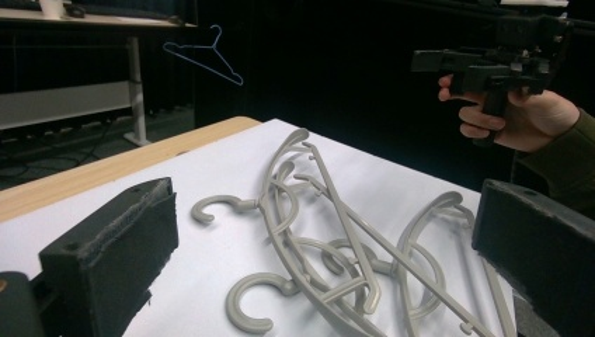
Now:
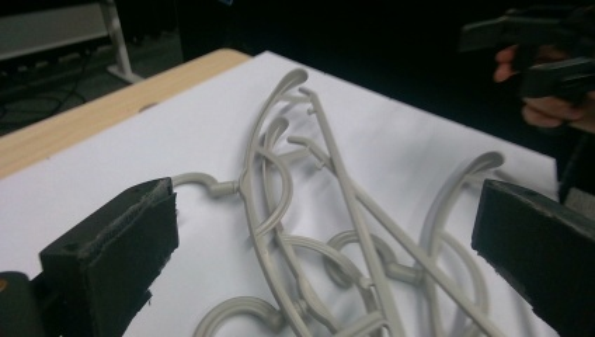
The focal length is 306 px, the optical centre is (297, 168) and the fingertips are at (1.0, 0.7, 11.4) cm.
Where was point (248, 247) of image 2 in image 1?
[267, 243]
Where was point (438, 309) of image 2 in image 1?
[408, 290]
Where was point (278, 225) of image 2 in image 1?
[288, 229]
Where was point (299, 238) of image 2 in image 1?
[305, 238]
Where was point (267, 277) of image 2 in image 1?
[282, 258]
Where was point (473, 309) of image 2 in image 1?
[434, 285]
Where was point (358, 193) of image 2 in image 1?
[348, 211]
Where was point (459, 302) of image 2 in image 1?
[424, 281]
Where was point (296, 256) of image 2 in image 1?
[302, 251]
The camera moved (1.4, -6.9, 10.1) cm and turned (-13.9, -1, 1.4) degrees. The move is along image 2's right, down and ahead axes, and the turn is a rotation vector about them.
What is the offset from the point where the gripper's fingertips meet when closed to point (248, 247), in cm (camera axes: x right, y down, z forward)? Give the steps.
In image 1: (267, 243)
Lens distortion: small
Without the rotation = (267, 243) rotated by (13.9, 1, -1.4) degrees = (274, 168)
Parallax in y = 168 - 247 = -79 px
Pixels from centre = 168 - 168 = 0 px
Depth = (focal length · move down - pixels from centre · move ahead) / parallax = (306 · (-6.9) - 0 · 10.1) / (-79) = (-2111.4 - 0) / (-79) = -2111.4 / (-79) = 26.7 cm
Right of the camera = (x - centre x) · depth / focal length = (248 - 297) · 26.7 / 306 = -4.3 cm
Down from the camera = (y - centre y) · depth / focal length = (247 - 168) · 26.7 / 306 = 6.9 cm
Offset = (right, down, depth) - fingertips = (-4.3, 6.9, 26.7) - (1.0, 0.7, 11.4) = (-5.3, 6.2, 15.3) cm
Between the fingers? no
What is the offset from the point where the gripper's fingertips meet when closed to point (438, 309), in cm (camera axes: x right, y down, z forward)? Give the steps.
In image 1: (408, 290)
Lens distortion: small
Without the rotation = (408, 290) rotated by (13.9, 1, -1.4) degrees = (409, 208)
Parallax in y = 208 - 309 = -101 px
Pixels from centre = 208 - 168 = 40 px
Depth = (focal length · move down - pixels from centre · move ahead) / parallax = (306 · (-6.9) - 40 · 10.1) / (-101) = (-2111.4 - 404) / (-101) = -2515.4 / (-101) = 24.9 cm
Right of the camera ≈ 11.6 cm
Down from the camera ≈ 11.6 cm
Offset = (right, down, depth) - fingertips = (11.6, 11.6, 24.9) - (1.0, 0.7, 11.4) = (10.6, 10.9, 13.5) cm
Between the fingers? no
